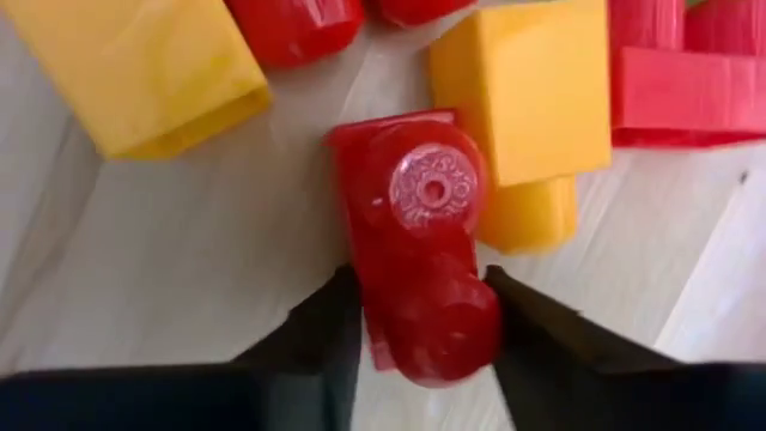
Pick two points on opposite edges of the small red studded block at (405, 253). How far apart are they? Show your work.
Actual span ~ 2.8 cm
Endpoints: (353, 264), (473, 239)
Apparent span = sqrt((473 - 353)**2 + (264 - 239)**2) = 123 px
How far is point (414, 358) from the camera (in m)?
0.080
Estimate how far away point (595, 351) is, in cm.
6.2
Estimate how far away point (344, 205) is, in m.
0.092
